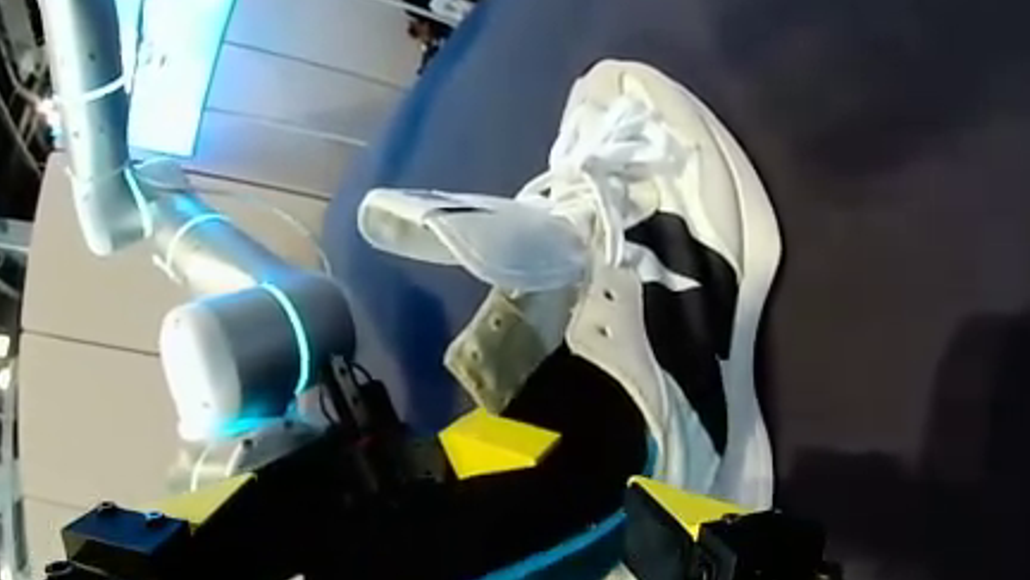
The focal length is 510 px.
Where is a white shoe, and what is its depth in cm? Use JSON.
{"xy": [635, 254], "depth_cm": 18.0}
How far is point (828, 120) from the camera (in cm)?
17.1
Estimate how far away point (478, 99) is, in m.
0.501
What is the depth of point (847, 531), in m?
0.137
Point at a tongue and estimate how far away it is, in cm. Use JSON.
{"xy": [509, 247], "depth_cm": 15.5}
